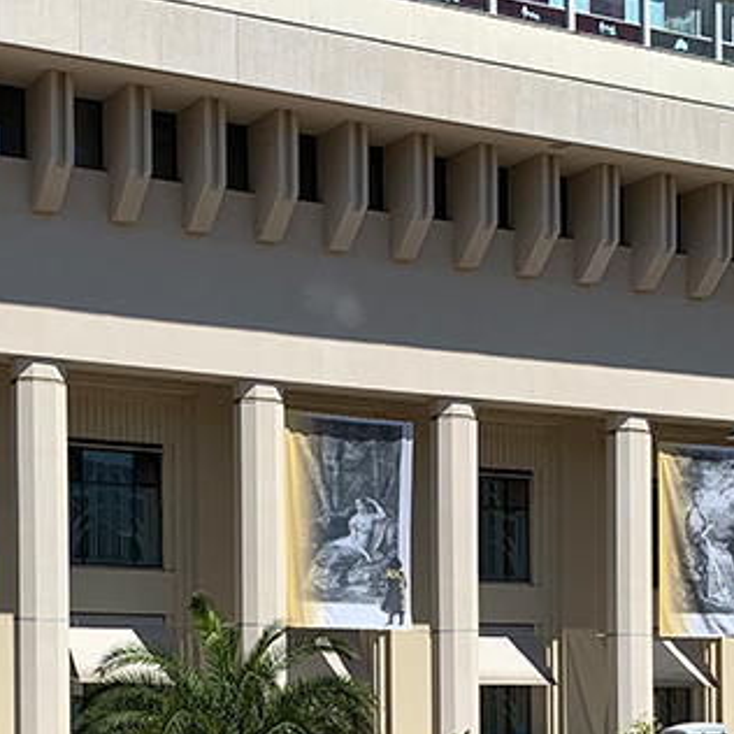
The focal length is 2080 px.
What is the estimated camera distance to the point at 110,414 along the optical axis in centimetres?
4718

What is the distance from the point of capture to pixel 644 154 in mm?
50245

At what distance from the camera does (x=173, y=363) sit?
4479 cm

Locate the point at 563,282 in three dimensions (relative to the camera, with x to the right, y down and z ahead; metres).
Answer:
(4.77, -2.06, 50.91)

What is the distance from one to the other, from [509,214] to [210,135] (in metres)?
8.96

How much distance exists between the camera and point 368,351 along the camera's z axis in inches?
1871

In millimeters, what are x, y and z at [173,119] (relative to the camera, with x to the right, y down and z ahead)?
(-4294, -5482, 45920)

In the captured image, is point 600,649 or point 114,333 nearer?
point 114,333

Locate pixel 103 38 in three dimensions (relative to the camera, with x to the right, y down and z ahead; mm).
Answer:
(-5397, -6735, 42389)

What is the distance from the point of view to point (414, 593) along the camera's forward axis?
5057 cm

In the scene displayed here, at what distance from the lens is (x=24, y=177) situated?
43.0m

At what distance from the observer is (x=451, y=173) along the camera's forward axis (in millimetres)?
49487

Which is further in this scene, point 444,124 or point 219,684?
point 444,124

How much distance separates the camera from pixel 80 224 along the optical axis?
43745 millimetres

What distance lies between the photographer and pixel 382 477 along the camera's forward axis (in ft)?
159

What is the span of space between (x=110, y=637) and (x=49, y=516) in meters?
4.90

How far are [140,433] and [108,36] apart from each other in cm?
981

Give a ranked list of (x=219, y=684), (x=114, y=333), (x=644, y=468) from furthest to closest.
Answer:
(x=644, y=468), (x=114, y=333), (x=219, y=684)

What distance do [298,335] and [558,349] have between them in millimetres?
7309

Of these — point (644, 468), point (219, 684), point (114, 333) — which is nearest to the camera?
point (219, 684)

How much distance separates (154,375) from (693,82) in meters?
26.4

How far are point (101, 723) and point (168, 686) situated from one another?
1083 millimetres
